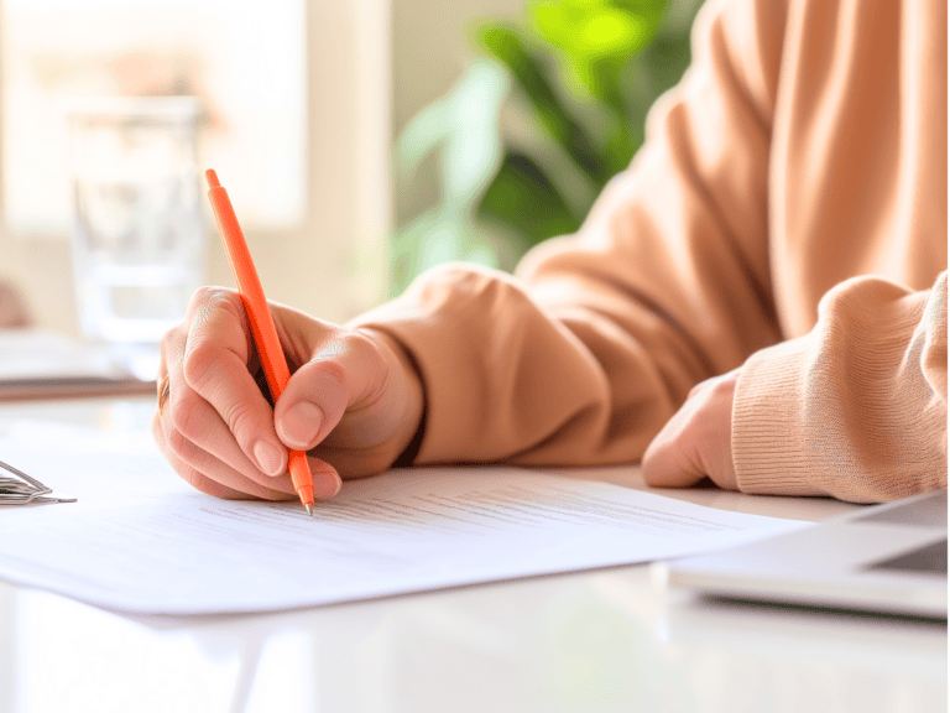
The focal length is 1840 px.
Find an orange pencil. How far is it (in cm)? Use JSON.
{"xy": [259, 322], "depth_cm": 65.1}
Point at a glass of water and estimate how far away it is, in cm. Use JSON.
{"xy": [135, 216], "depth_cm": 107.6}
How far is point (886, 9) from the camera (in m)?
0.882
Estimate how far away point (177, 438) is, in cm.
64.7
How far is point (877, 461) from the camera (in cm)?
61.9
